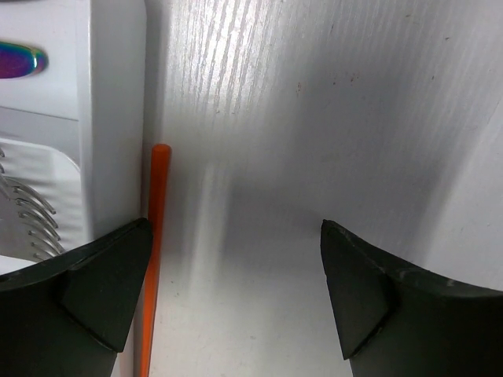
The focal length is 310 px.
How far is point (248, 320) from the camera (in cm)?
17.7
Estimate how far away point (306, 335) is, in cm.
17.7
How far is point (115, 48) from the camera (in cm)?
9.6
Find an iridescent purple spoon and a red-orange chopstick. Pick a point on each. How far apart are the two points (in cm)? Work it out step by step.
Iridescent purple spoon: at (20, 60), depth ≈ 12.4 cm
Red-orange chopstick: at (161, 152), depth ≈ 14.0 cm
Difference in the image plane ≈ 6.5 cm
Depth difference = 14.0 − 12.4 = 1.6 cm
Straight-line distance = √(difference in the image plane² + depth difference²) = √(6.5² + 1.6²) = 6.7 cm
